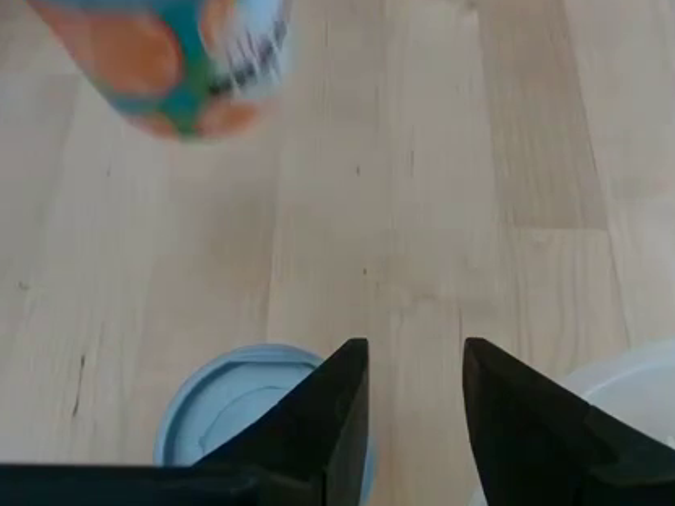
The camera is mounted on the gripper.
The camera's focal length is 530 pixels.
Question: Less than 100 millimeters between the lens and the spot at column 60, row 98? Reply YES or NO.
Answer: NO

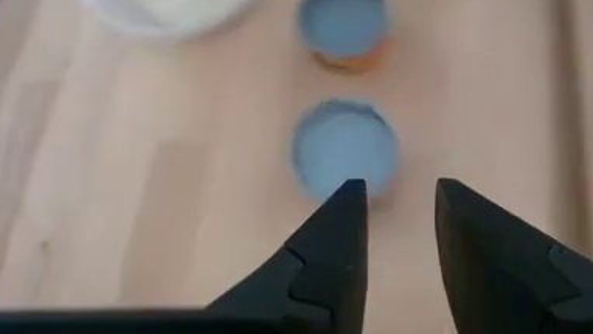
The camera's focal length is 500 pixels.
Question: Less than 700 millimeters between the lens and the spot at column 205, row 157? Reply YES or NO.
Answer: YES

